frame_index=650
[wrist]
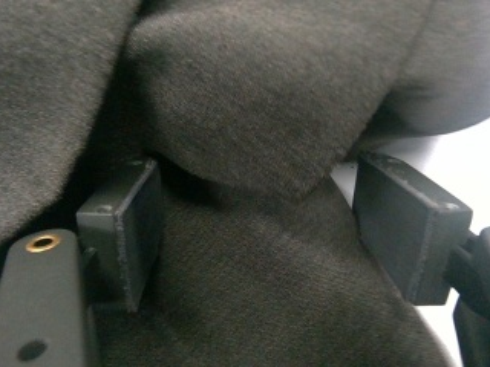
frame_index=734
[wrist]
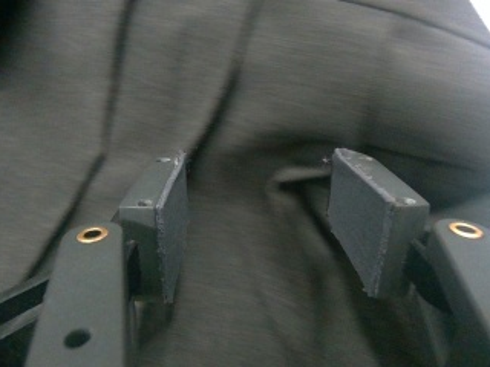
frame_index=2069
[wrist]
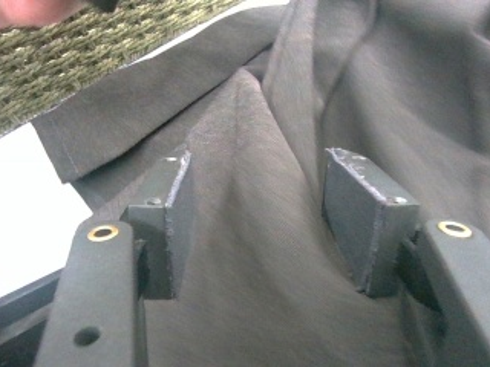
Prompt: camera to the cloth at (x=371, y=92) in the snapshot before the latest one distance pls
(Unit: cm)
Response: ~13.7 cm

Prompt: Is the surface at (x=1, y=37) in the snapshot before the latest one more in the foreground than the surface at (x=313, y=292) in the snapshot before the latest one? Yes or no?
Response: no

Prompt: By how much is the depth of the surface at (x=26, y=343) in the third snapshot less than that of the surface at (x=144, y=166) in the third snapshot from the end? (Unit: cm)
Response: 3.3 cm

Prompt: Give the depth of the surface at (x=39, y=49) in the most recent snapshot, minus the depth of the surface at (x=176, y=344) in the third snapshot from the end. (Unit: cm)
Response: 14.3 cm

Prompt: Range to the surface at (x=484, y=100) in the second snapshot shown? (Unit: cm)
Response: ~11.7 cm

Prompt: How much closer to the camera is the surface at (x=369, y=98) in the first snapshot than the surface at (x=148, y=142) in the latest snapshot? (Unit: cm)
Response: 11.5 cm

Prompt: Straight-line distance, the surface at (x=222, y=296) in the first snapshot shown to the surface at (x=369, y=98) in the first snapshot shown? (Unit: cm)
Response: ~7.1 cm

